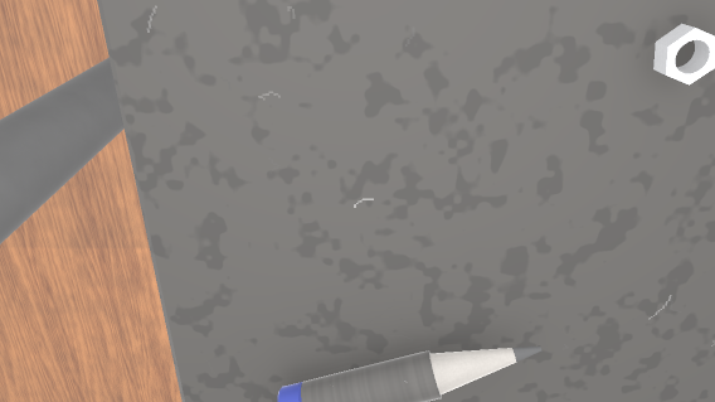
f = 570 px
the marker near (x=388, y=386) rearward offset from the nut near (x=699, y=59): 3.5 centimeters
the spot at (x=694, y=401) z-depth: 21.1 centimeters
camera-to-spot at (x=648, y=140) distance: 16.6 centimeters
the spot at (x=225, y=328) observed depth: 19.3 centimeters
